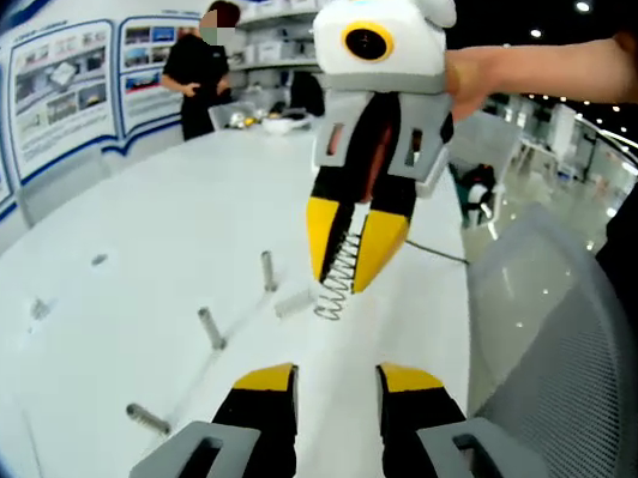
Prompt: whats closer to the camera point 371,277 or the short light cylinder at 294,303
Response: Point 371,277 is in front.

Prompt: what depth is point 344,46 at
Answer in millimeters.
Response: 107mm or so.

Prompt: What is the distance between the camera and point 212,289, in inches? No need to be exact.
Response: 12in from the camera.

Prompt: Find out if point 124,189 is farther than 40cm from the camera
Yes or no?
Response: yes

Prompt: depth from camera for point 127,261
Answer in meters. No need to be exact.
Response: I'd estimate 0.35m.

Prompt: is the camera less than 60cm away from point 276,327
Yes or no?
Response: yes

